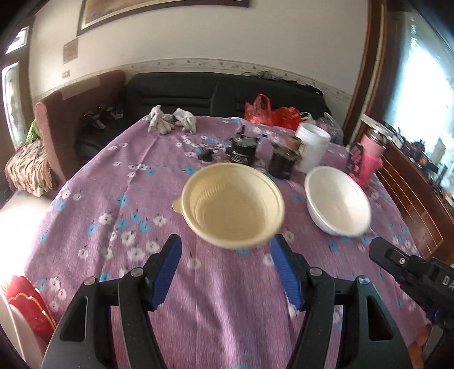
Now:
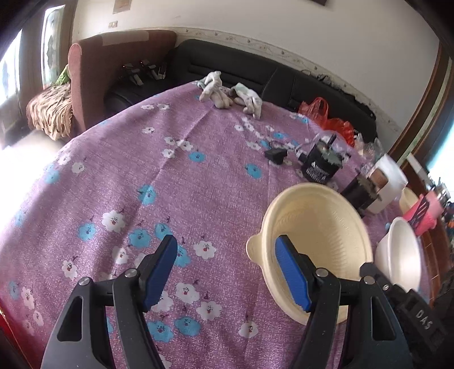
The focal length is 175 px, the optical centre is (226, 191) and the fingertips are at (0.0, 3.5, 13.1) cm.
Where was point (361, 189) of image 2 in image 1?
[279, 156]
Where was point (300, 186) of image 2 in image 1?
[209, 167]
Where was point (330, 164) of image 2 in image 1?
[245, 147]
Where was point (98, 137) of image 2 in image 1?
[85, 176]
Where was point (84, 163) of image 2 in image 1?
[81, 193]
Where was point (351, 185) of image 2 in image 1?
[272, 157]
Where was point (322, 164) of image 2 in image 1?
[240, 150]
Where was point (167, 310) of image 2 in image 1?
[142, 258]
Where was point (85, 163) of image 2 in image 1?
[81, 193]
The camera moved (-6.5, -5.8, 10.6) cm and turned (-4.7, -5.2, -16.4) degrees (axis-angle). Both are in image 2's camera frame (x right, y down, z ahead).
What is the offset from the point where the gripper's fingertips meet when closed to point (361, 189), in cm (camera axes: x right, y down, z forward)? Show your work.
In image 1: (279, 156)
Lens distortion: too large to triangulate
Depth ≈ 22.7 cm
Right of the camera ≈ 22.6 cm
Down from the camera ≈ -0.3 cm
From the fingertips = (right, down, depth) − fingertips = (22.6, -0.3, 22.7) − (0.0, 3.5, 13.1) = (22.6, -3.8, 9.6) cm
Between the fingers? no
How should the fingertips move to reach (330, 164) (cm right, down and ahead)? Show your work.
In image 1: (245, 147)
Lens distortion: too large to triangulate
Depth ≈ 24.0 cm
Right of the camera ≈ 16.4 cm
Down from the camera ≈ -4.3 cm
From the fingertips = (right, down, depth) − fingertips = (16.4, -4.3, 24.0) − (0.0, 3.5, 13.1) = (16.4, -7.8, 10.9) cm
Between the fingers? no
